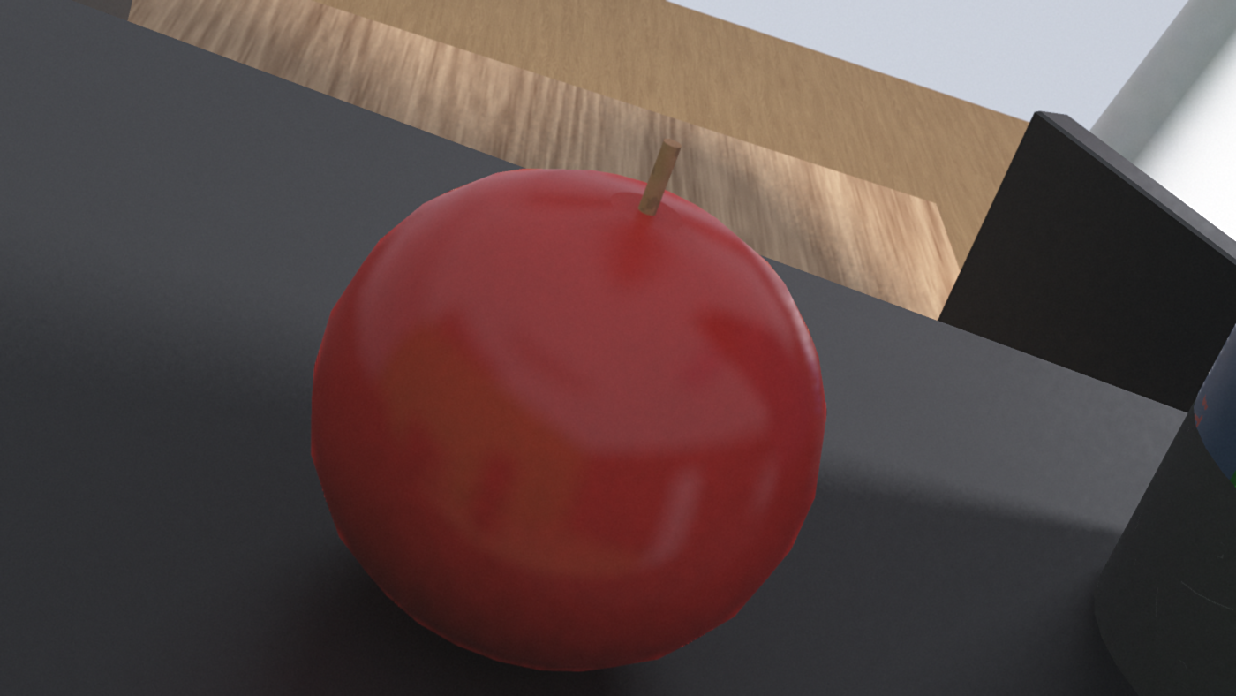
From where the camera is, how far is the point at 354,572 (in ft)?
0.942

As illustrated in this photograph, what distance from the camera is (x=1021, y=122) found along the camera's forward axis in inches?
195.21

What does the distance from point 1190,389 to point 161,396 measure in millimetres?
348

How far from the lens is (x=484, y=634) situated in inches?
10.20

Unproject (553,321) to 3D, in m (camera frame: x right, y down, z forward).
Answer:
(-0.008, -0.003, 0.246)

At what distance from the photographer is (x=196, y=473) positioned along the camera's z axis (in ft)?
0.969

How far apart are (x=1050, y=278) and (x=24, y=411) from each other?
39.0 centimetres

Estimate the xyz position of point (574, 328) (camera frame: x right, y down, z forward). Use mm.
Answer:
(-5, -2, 245)

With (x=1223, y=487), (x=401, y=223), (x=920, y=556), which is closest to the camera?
(x=401, y=223)

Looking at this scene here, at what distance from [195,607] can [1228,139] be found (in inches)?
21.44

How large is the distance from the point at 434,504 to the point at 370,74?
43.01 inches

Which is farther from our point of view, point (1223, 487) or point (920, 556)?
point (920, 556)

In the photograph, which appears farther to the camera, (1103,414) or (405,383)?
(1103,414)

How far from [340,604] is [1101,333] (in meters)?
0.368

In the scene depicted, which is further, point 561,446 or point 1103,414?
point 1103,414

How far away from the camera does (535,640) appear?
0.845ft

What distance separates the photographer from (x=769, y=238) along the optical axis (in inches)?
51.09

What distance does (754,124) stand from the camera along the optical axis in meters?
4.257

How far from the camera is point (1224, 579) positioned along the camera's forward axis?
0.317m

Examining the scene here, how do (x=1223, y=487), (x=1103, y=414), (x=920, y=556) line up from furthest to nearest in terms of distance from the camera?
(x=1103, y=414), (x=920, y=556), (x=1223, y=487)

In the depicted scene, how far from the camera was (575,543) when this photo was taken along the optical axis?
24.6cm

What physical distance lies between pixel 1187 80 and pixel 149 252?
19.10 inches

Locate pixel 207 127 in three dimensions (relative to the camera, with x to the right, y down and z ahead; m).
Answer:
(-0.083, -0.045, 0.403)
